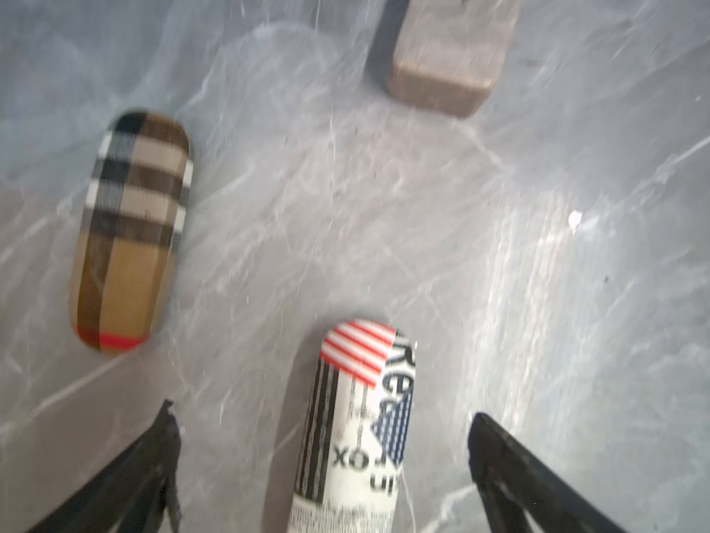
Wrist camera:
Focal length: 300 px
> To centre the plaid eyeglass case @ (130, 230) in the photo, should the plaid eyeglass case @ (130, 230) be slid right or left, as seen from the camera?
right
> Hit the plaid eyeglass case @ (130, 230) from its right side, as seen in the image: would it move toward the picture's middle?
no
